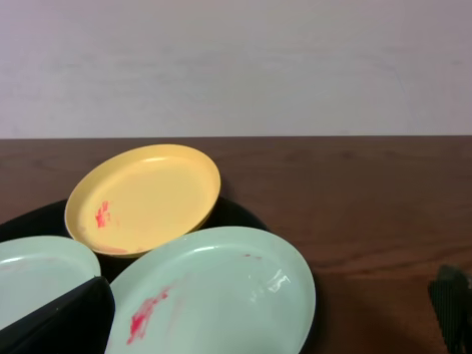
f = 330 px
tool tip to the yellow plate located at column 142, row 197 along axis - 28.9 cm
the yellow plate located at column 142, row 197 sideways distance from gripper - left 15.4 cm
